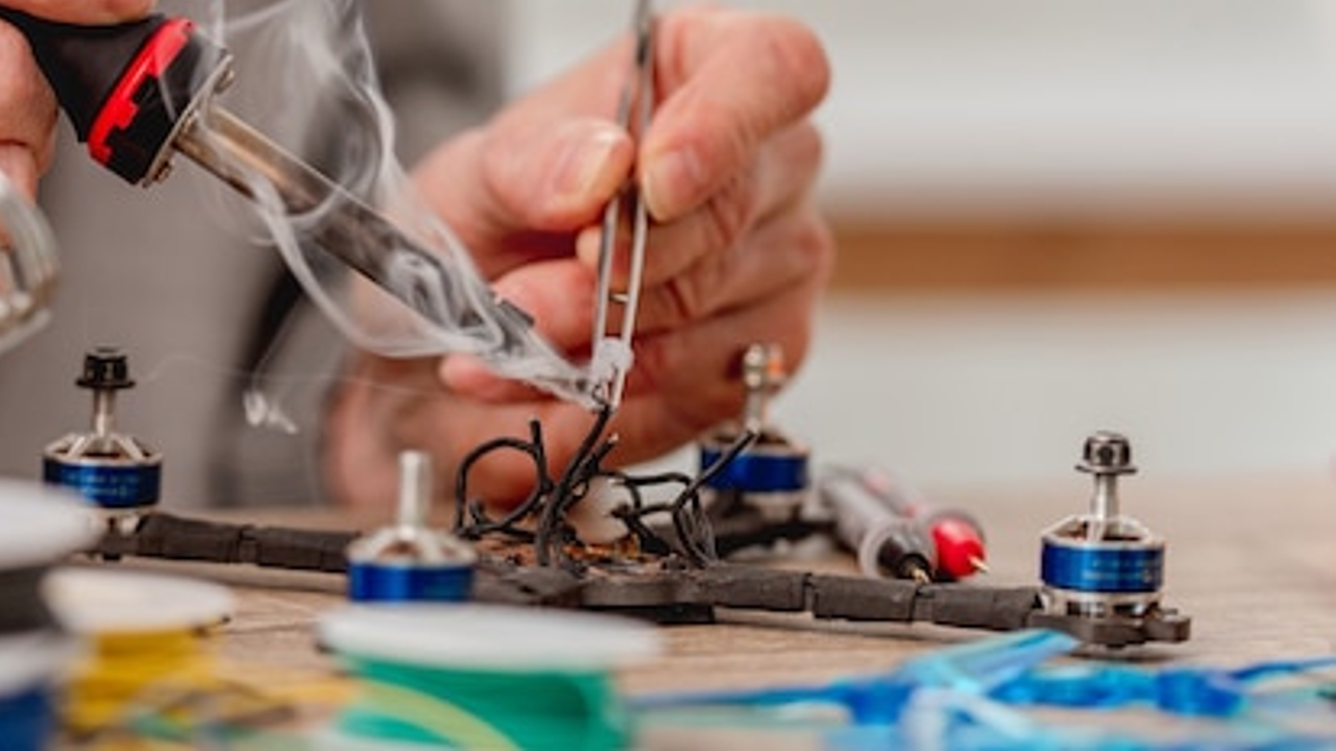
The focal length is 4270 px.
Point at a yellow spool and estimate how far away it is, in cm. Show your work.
Position in the image: (137, 642)
Endpoints: (72, 671), (231, 616)
Size in the image = √((231 − 72)² + (671 − 616)²) = 168 px
Physical size ≈ 2.8 cm
Depth = focal length × physical size / size in the image = 4270 × 2.8 / 168 = 71.2 cm
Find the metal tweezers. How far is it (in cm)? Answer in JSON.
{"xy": [625, 228], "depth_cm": 101.2}
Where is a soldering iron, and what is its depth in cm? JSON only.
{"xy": [82, 66], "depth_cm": 87.2}
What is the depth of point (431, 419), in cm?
107.4
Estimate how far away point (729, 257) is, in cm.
105.7
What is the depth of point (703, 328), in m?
1.065
